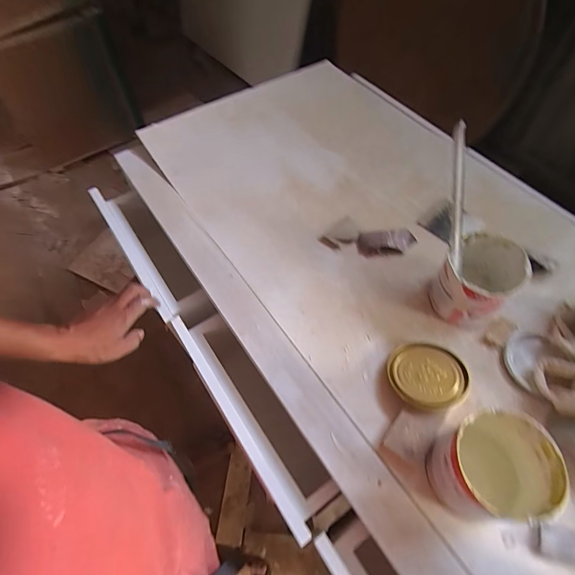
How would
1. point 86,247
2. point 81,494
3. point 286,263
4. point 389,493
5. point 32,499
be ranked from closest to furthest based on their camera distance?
point 32,499 < point 81,494 < point 389,493 < point 286,263 < point 86,247

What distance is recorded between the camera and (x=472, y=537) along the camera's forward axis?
0.419 meters

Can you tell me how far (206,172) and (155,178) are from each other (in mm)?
109

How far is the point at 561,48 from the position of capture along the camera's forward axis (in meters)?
1.474

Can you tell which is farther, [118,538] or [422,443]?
[422,443]

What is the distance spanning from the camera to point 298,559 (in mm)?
1088

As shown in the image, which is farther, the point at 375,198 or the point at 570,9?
the point at 570,9

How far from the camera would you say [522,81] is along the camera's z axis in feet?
5.338

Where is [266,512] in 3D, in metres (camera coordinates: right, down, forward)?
(-0.069, 0.723, 1.165)

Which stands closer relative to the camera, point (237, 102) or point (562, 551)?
point (562, 551)

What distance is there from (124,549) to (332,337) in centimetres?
35.9

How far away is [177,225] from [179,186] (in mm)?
109

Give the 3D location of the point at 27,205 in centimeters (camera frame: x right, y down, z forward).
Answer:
(-159.1, -50.0, 221.0)

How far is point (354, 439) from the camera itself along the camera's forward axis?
1.561 feet

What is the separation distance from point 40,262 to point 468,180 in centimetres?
203.2

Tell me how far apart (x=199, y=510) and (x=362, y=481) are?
250 millimetres

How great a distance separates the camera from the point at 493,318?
0.570 meters

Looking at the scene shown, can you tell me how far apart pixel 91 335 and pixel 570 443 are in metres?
0.656

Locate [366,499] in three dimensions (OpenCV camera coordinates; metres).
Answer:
(0.097, 0.260, 0.444)

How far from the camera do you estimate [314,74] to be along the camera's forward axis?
92.2 centimetres

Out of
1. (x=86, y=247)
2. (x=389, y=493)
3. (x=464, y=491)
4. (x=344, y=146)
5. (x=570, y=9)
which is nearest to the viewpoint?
(x=464, y=491)

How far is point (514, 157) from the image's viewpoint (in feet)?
5.896

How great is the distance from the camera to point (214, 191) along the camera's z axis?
2.329 ft
